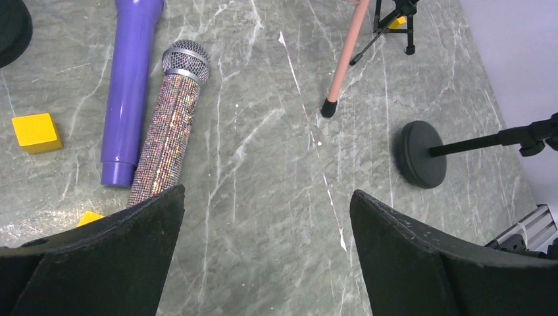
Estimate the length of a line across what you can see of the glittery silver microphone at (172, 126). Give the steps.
True size ~ 3.6 cm
Endpoints: (151, 121), (189, 130)
Size in the image = sqrt((189 - 151)**2 + (130 - 121)**2) = 39 px
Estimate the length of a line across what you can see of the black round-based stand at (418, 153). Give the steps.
True size ~ 11.1 cm
Endpoints: (411, 121), (427, 188)
Size in the image = sqrt((427 - 411)**2 + (188 - 121)**2) = 69 px
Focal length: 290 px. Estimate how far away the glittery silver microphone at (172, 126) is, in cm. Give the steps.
Depth = focal length * true size / size in the image = 290 * 3.6 / 39 = 26.8 cm
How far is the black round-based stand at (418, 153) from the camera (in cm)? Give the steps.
Depth = focal length * true size / size in the image = 290 * 11.1 / 69 = 46.7 cm
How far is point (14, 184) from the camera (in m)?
0.238
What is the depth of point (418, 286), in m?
0.077
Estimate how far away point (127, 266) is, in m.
0.094
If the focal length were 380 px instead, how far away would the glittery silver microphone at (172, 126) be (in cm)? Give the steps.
Depth = focal length * true size / size in the image = 380 * 3.6 / 39 = 35.1 cm
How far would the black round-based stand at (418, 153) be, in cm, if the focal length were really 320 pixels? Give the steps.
Depth = focal length * true size / size in the image = 320 * 11.1 / 69 = 51.5 cm
